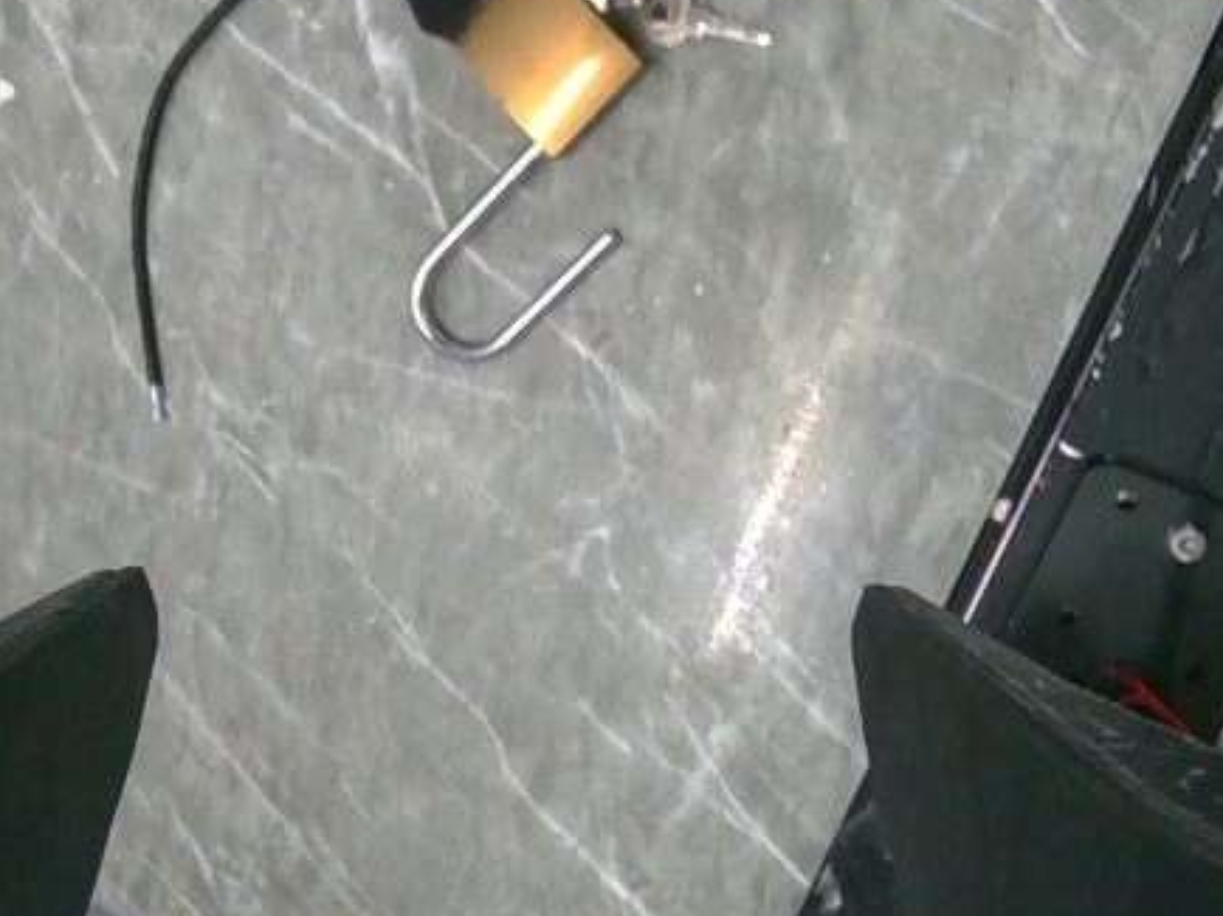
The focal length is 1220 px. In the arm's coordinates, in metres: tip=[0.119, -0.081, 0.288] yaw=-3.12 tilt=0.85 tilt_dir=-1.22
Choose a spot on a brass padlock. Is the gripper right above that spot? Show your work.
Brass padlock: at (542, 46)
Spot straight below the gripper: (825, 441)
Error right in the picture ~ -0.095 m
Error up in the picture ~ 0.133 m
Picture right, in the arm's axes = (cos(yaw), sin(yaw)) = (cos(-3.12), sin(-3.12)) = (-1.000, -0.022)
Picture up, in the arm's axes = (-sin(yaw), cos(yaw)) = (0.022, -1.000)
Move = error right * picture right + error up * picture up = -0.095 * (-1.000, -0.022) + 0.133 * (0.022, -1.000) = (0.098, -0.131) m
Goal = tip + move = (0.119, -0.081) + (0.098, -0.131) = (0.217, -0.212) m
Distance to move = sqrt(0.098**2 + (-0.131)**2) = 0.164 m
Lined up (within 0.02 m)? 0.164 >= 0.02, so no
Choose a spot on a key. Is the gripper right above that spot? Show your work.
Key: at (683, 23)
Spot straight below the gripper: (825, 441)
Error right in the picture ~ -0.050 m
Error up in the picture ~ 0.141 m
Picture right, in the arm's axes = (cos(yaw), sin(yaw)) = (cos(-3.12), sin(-3.12)) = (-1.000, -0.022)
Picture up, in the arm's axes = (-sin(yaw), cos(yaw)) = (0.022, -1.000)
Move = error right * picture right + error up * picture up = -0.050 * (-1.000, -0.022) + 0.141 * (0.022, -1.000) = (0.053, -0.140) m
Goal = tip + move = (0.119, -0.081) + (0.053, -0.140) = (0.172, -0.221) m
Distance to move = sqrt(0.053**2 + (-0.140)**2) = 0.150 m
Lined up (within 0.02 m)? 0.150 >= 0.02, so no
